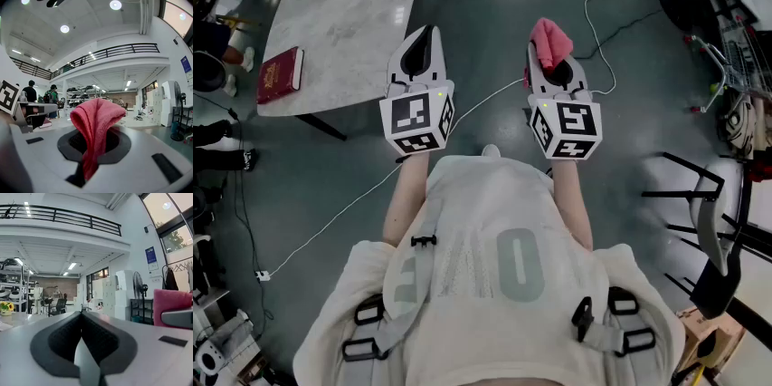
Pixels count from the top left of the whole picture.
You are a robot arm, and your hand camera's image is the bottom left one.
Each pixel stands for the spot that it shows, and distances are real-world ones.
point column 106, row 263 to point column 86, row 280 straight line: 2.60 m.
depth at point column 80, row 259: 4.16 m.
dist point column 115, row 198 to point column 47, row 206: 2.86 m.
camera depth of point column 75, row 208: 2.39 m.
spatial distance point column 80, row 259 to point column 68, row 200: 2.78 m.
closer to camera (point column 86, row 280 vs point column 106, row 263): Point column 106, row 263.
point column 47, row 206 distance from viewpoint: 1.87 m.
